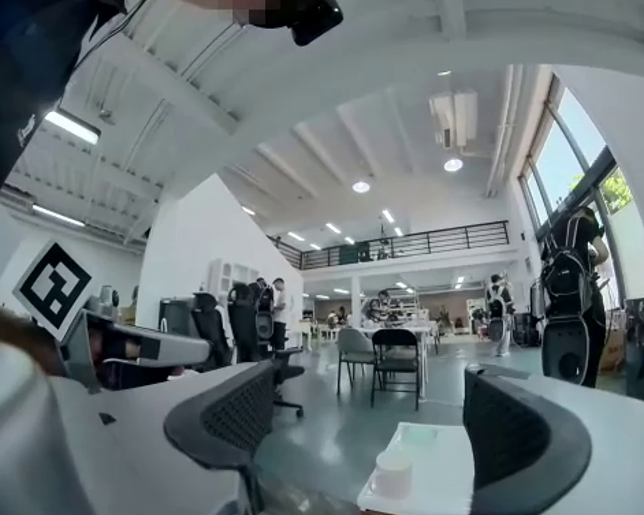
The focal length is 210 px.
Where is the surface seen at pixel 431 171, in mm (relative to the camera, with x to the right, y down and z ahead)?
(3331, -2771, 5567)

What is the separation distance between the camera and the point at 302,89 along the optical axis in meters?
1.307

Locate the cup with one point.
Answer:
(394, 470)

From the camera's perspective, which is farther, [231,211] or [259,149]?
[259,149]

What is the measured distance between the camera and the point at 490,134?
143.23 inches

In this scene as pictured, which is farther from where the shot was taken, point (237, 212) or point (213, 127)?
point (237, 212)

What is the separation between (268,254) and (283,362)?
11.551 feet

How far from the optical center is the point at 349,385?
7.732 feet

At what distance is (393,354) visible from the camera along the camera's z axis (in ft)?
7.188

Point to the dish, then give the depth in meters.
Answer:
(417,432), 0.517 meters

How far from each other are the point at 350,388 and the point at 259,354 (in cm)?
140.2

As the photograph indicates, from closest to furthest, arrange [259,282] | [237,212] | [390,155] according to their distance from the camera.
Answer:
1. [259,282]
2. [237,212]
3. [390,155]

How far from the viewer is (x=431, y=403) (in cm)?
153.6

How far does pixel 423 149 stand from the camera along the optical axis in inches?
191.10

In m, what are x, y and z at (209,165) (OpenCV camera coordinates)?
(-1.186, -0.935, 1.987)

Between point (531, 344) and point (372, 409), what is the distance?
4.117 m

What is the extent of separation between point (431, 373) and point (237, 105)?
3926 mm

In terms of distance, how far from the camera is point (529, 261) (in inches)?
135.72

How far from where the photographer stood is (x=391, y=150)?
530.2cm
